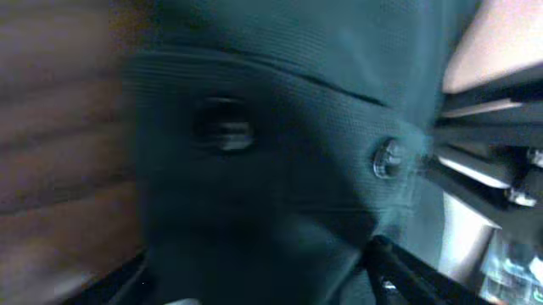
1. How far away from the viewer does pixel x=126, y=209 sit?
Approximately 8.2 centimeters
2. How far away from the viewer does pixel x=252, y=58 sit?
Approximately 8.2 centimeters
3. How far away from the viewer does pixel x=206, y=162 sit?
Approximately 8.5 centimeters
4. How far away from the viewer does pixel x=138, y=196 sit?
Approximately 8.2 centimeters
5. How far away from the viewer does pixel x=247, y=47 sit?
Approximately 8.2 centimeters
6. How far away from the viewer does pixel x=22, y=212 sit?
Approximately 6.7 centimeters
